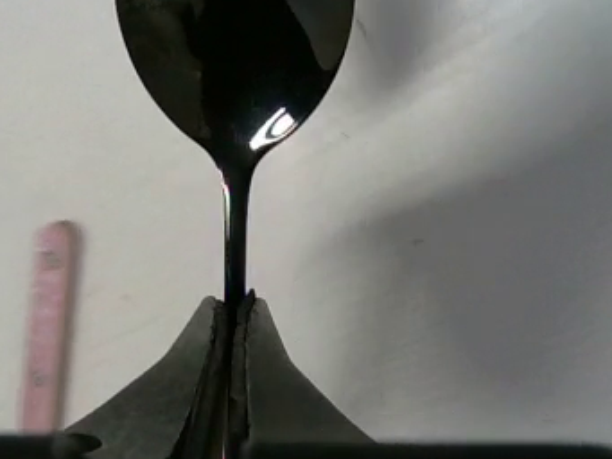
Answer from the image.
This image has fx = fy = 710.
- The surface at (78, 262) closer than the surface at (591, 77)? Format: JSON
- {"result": false}
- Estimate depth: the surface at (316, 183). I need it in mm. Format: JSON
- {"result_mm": 204}
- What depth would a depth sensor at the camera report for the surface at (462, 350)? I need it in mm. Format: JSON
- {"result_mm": 208}
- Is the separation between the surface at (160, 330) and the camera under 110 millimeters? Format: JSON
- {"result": false}
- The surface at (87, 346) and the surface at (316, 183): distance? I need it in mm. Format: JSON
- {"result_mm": 105}
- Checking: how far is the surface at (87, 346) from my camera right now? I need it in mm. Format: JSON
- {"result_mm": 245}
